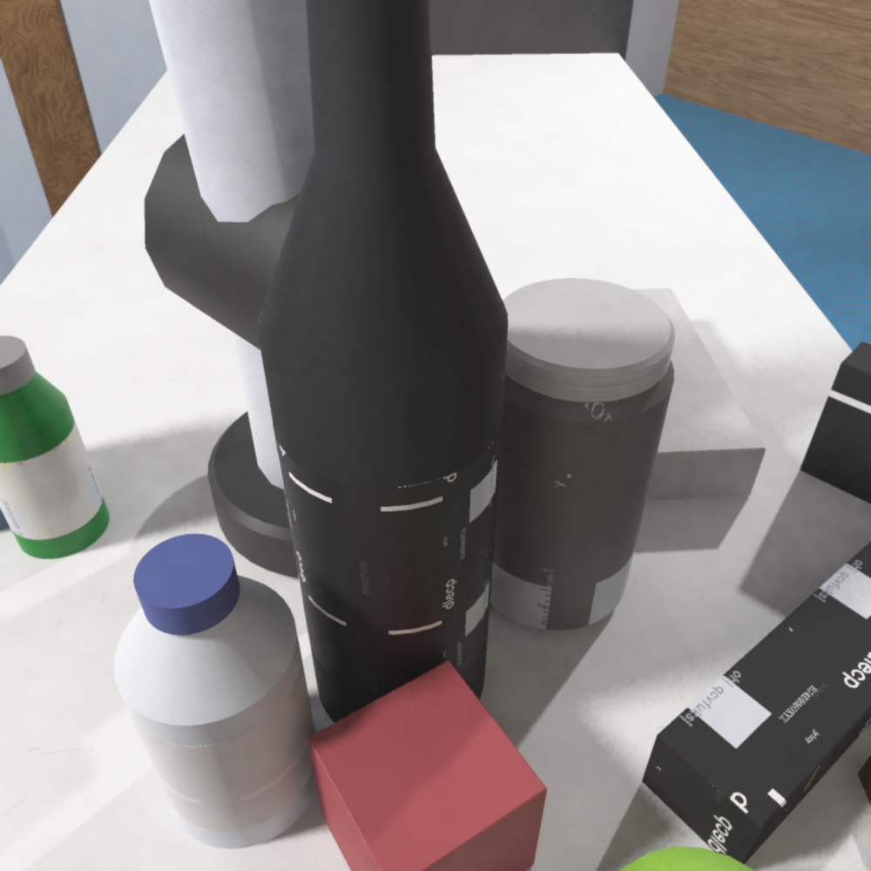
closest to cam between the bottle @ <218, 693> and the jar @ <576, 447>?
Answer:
the bottle
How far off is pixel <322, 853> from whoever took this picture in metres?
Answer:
0.301 m
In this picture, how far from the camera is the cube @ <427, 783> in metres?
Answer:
0.262 m
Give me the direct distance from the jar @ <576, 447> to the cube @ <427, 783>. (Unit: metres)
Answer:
0.129 m
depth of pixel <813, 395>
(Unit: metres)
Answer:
0.522 m
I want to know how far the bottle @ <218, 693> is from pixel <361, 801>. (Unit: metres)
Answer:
0.059 m
